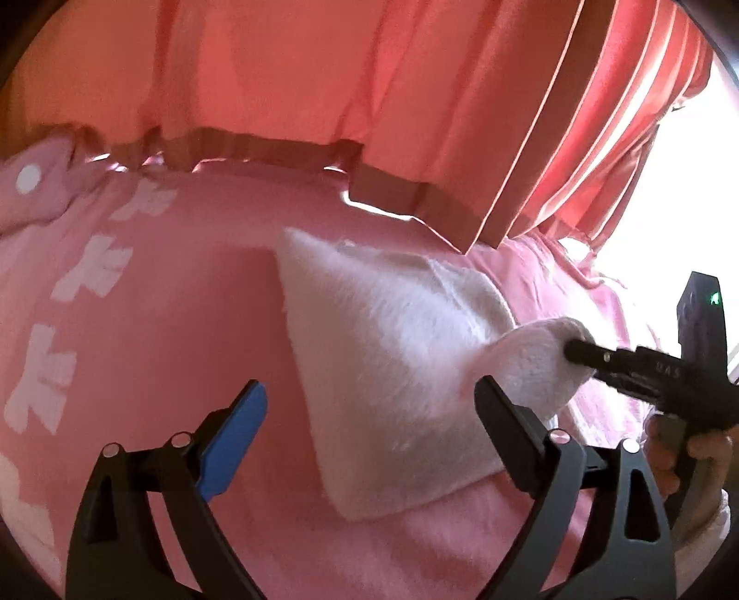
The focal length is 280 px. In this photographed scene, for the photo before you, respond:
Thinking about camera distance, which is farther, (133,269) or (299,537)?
(133,269)

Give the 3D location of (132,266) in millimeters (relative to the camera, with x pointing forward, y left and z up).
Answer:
(227, 256, 37)

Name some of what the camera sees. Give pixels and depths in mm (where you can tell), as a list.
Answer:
- pink patterned cloth (162, 323): 203 mm
- red curtain (530, 139)
- small white fuzzy garment (392, 369)

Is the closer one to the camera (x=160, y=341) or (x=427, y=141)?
(x=160, y=341)

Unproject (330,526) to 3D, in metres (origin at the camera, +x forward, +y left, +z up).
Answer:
(0.142, 0.026, -0.148)

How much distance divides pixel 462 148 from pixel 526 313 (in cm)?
28.8

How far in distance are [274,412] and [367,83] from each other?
46.3cm

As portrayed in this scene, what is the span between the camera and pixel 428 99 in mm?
351

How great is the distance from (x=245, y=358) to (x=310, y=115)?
39.7cm

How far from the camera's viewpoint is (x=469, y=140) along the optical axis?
15.15 inches

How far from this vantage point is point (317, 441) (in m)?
0.18

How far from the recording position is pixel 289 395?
205mm

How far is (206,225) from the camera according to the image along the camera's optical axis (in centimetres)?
31.5

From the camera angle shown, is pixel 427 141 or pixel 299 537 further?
pixel 427 141

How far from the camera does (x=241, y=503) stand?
0.442 ft

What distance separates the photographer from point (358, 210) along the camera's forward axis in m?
0.47

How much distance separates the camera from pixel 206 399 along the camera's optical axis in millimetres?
176

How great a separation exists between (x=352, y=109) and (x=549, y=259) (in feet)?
2.05
